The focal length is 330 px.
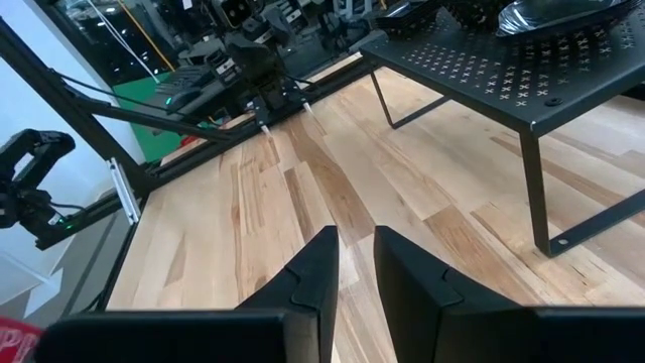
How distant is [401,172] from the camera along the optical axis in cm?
43.2

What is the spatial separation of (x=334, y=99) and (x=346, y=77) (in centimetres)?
8.0

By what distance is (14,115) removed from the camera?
8.693ft

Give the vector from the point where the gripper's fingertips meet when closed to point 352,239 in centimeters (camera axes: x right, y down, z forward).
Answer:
(1.6, 4.8, 27.0)

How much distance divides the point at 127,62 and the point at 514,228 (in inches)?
161.72

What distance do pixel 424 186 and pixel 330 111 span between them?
1.119ft

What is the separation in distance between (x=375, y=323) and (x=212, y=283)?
233mm

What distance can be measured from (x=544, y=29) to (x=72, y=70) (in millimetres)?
4082

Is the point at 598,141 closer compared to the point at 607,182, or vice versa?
the point at 607,182

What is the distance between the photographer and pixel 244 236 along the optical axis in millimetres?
470

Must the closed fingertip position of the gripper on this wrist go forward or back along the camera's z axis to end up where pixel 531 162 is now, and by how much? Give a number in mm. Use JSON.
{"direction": "forward", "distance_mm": 111}

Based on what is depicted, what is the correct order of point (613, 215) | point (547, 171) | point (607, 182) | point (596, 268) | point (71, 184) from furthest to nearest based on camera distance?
1. point (71, 184)
2. point (547, 171)
3. point (607, 182)
4. point (613, 215)
5. point (596, 268)

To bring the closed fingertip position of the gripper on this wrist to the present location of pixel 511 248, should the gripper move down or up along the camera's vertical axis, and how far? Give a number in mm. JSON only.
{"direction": "down", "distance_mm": 41}

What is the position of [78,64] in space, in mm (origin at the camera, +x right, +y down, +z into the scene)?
(-2519, -1178, 3240)

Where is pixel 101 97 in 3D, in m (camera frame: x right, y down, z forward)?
(-0.489, -0.181, 0.694)

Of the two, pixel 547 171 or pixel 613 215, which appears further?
pixel 547 171

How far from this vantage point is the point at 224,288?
1.327 feet

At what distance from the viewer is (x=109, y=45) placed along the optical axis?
333.0cm

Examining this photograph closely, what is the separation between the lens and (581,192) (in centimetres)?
30.2

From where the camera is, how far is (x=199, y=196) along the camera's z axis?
0.634m

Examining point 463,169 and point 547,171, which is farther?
point 463,169

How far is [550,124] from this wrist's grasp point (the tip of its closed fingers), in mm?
162

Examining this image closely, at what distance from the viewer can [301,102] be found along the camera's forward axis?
73.5 cm

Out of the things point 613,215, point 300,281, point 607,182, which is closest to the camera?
point 300,281

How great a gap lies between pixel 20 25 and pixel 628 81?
4.078 metres

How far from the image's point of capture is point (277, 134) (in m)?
0.701

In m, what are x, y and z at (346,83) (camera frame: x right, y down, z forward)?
(0.040, -0.226, 0.752)
